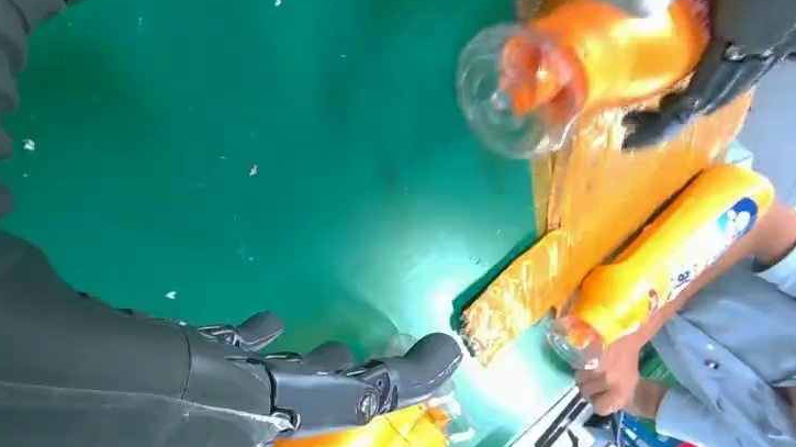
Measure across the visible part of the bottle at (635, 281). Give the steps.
Physical size ≈ 31.4 cm
Edges: (557, 352), (756, 173)
Apparent size = √((756 - 557)² + (352 - 173)²) = 268 px
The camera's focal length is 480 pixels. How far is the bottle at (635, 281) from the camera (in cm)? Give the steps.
Depth = focal length × physical size / apparent size = 480 × 31.4 / 268 = 56.2 cm
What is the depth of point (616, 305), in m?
0.499
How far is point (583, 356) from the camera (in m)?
0.509
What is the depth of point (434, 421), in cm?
41.9
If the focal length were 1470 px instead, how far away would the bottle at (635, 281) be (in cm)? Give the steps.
Depth = focal length × physical size / apparent size = 1470 × 31.4 / 268 = 172.2 cm
